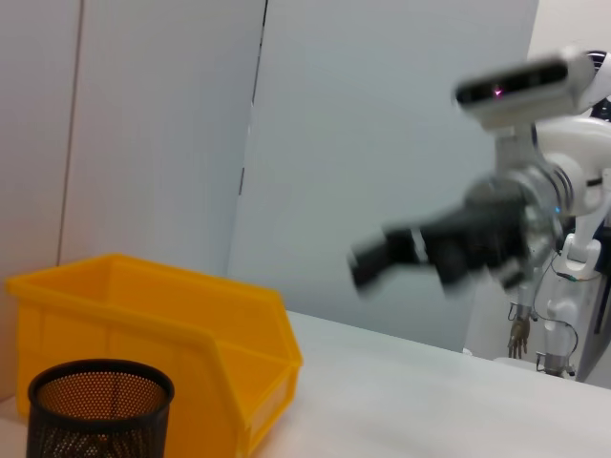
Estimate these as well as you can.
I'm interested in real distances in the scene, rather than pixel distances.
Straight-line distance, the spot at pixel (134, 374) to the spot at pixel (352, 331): 49 cm.
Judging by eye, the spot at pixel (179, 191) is 74 cm from the camera.
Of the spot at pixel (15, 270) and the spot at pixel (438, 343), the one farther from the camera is the spot at pixel (438, 343).
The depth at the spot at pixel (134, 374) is 39 cm.
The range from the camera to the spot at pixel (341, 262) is 92 cm.
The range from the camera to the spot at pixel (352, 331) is 84 cm.
